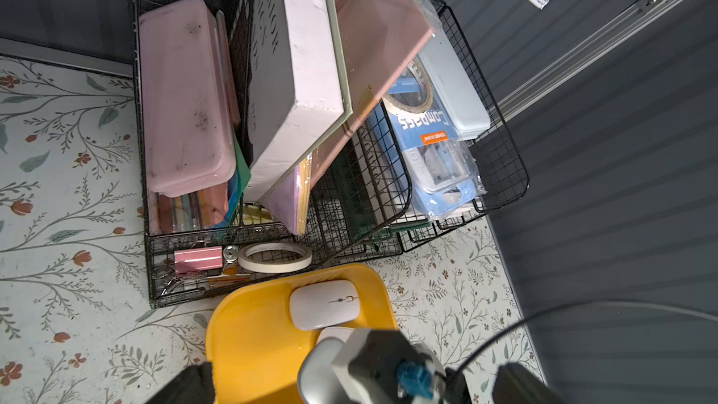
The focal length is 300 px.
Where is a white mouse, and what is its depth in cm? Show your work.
Pixel: (324, 304)
Edges: (290, 311), (358, 297)
Size in pixels = √((358 - 290)² + (311 - 297)²) = 69 px
Physical size ≈ 9.9 cm
Distance from the camera = focal length · physical size / size in pixels = 300 · 9.9 / 69 = 43.0 cm
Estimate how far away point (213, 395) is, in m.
0.10
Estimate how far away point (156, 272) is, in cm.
33.6
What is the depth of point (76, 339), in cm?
29.9
